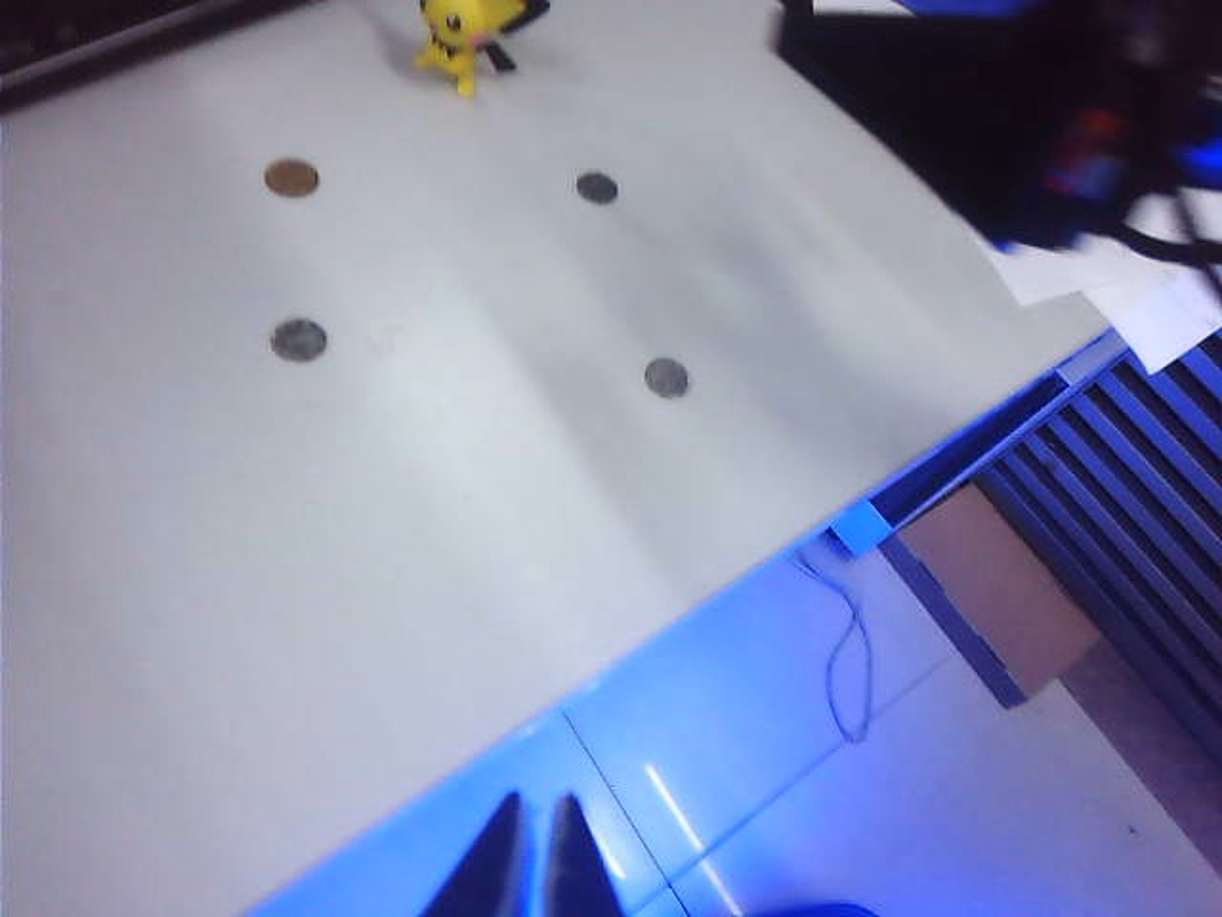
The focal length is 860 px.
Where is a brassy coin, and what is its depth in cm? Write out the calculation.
Pixel: (293, 176)
Edges: (264, 177), (317, 177)
Size in pixels = 317 - 264 = 53 px
True size ~ 2.0 cm
Depth = focal length * true size / size in pixels = 860 * 2.0 / 53 = 32.5 cm
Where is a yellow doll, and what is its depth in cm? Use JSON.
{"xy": [461, 39], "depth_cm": 37.4}
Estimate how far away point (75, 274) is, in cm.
31.1
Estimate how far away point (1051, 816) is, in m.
1.060
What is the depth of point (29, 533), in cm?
26.6
